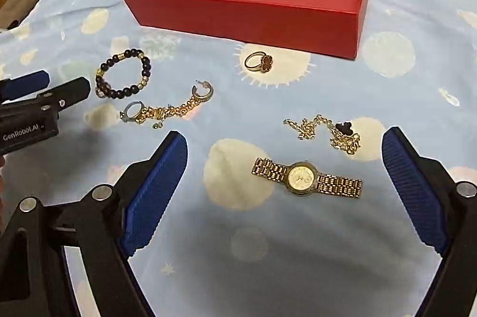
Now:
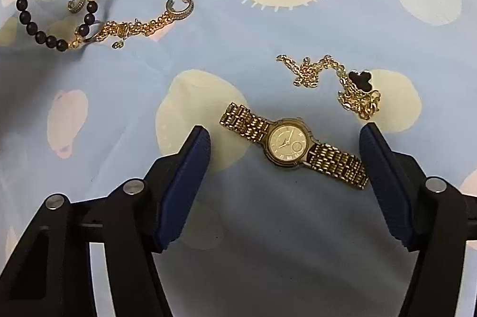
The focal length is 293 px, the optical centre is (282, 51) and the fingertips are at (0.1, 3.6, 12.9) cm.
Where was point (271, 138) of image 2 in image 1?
[289, 176]
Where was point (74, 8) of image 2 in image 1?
[107, 92]
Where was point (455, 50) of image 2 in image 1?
[412, 93]
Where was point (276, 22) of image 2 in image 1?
[278, 96]
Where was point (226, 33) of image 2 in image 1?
[243, 108]
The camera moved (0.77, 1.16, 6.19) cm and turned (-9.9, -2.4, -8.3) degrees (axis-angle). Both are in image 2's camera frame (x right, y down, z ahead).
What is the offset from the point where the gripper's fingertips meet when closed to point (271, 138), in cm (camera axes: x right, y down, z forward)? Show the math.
In image 1: (289, 176)
Lens distortion: too large to triangulate
Depth ≈ 12.4 cm
Right of the camera = (x − centre x) × depth ÷ focal length = (271 − 282) × 12.4 ÷ 293 = -0.5 cm
Down from the camera = (y − centre y) × depth ÷ focal length = (138 − 51) × 12.4 ÷ 293 = 3.7 cm
Offset = (right, down, depth) − fingertips = (-0.5, 3.7, 12.4) − (0.1, 3.6, 12.9) = (-0.6, 0.1, -0.5) cm
Between the fingers? yes
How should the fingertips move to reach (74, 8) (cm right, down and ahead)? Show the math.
In image 1: (107, 92)
Lens distortion: too large to triangulate
Depth ≈ 18.7 cm
Right of the camera ≈ -16.5 cm
Down from the camera ≈ -3.4 cm
Offset = (right, down, depth) − fingertips = (-16.5, -3.4, 18.7) − (0.1, 3.6, 12.9) = (-16.6, -7.0, 5.8) cm
Between the fingers? no
